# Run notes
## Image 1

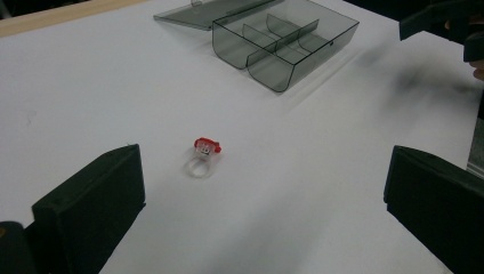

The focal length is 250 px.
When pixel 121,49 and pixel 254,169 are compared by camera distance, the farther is pixel 121,49.
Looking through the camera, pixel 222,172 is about 0.223 m away.
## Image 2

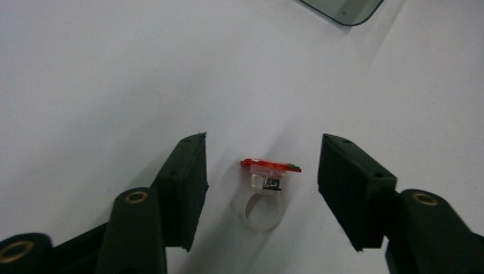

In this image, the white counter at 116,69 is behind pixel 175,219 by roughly 0.071 m.
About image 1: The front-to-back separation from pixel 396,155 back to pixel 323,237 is 0.123 m.
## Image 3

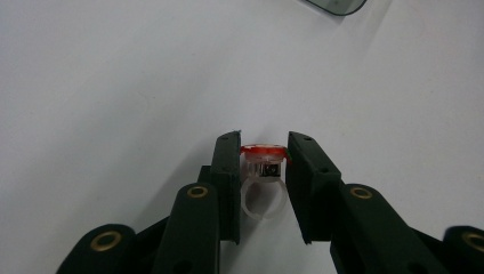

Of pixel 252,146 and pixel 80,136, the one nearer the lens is pixel 252,146.
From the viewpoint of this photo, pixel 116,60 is 0.140 m away.
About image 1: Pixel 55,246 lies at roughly 0.056 m from the camera.
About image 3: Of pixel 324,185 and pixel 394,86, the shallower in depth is pixel 324,185.
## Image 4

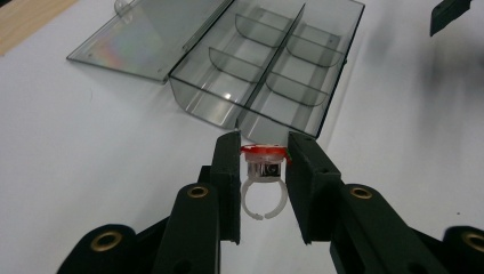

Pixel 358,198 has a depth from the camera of 0.067 m.
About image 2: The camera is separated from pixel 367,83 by 0.162 m.
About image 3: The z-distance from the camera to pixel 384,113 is 0.149 m.
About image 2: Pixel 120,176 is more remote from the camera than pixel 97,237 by 0.059 m.
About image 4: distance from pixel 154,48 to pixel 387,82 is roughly 0.255 m
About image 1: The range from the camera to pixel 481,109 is 0.345 m.
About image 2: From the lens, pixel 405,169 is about 0.144 m away.
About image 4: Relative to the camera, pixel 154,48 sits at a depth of 0.265 m.
